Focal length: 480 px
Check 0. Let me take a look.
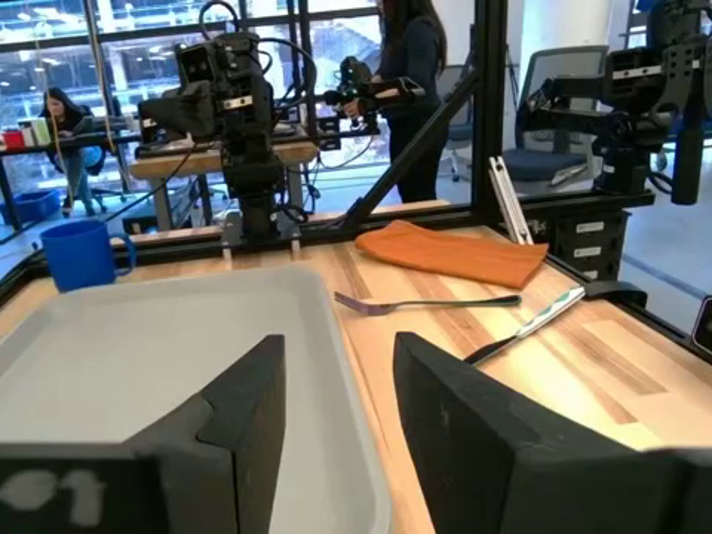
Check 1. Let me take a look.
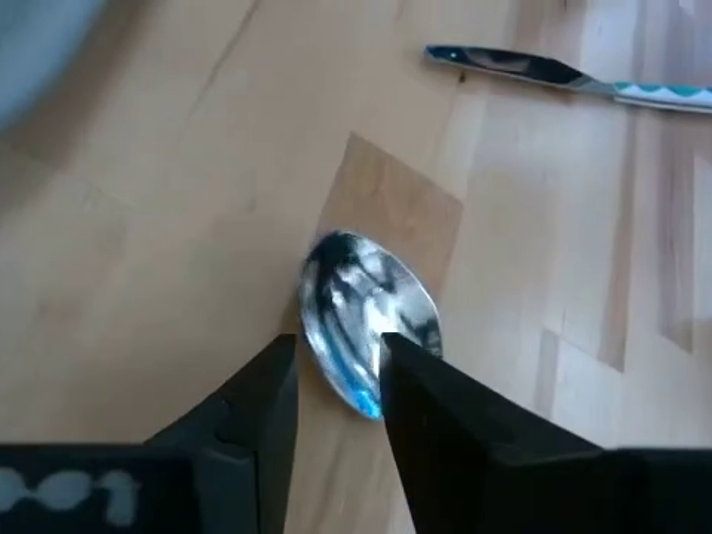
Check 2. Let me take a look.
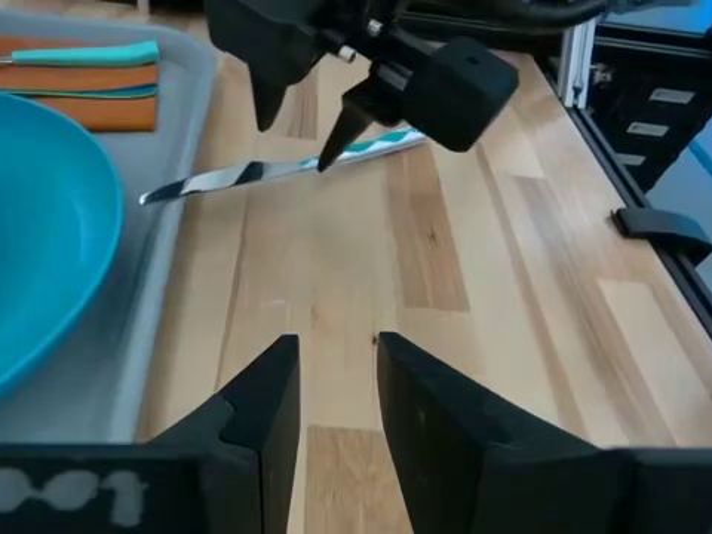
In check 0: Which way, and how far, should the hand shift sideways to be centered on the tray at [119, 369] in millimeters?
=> Left 188 millimetres.
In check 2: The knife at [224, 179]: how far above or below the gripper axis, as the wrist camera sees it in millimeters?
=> Up 7 millimetres.
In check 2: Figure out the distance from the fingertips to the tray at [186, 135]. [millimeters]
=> 255 millimetres.
